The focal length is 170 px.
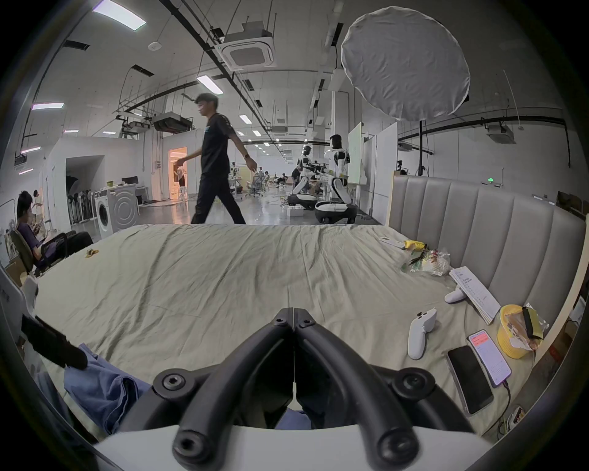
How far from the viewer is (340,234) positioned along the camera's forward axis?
2.953 feet

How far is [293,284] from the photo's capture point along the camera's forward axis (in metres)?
0.48

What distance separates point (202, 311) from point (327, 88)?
24.485 ft

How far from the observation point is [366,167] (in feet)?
11.86

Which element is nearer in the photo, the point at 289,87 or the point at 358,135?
the point at 358,135

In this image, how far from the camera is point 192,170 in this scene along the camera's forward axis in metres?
6.03

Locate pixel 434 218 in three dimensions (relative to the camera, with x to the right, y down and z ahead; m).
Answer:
(0.636, -0.077, 0.623)

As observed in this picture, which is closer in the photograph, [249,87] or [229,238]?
[229,238]

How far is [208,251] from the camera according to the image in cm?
65.9

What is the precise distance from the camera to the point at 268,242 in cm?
78.1

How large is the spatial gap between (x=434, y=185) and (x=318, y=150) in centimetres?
703.1

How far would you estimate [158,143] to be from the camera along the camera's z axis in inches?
206.51

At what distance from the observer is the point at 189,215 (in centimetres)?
383.1

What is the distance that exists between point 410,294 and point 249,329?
0.43 meters

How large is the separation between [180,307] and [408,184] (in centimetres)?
112.7

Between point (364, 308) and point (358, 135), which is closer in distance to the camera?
point (364, 308)

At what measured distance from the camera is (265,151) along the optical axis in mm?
6818

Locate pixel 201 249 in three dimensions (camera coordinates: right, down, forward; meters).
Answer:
(-0.397, 0.059, 0.669)

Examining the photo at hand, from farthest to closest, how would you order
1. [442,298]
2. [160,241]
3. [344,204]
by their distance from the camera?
[344,204]
[160,241]
[442,298]

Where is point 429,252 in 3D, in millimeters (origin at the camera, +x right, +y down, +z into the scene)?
(577, 72, 600)

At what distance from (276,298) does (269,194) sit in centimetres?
631.7

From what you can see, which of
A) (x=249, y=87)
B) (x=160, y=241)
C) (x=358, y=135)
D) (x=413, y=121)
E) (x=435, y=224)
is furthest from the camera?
(x=249, y=87)

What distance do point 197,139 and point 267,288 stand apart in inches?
303.03
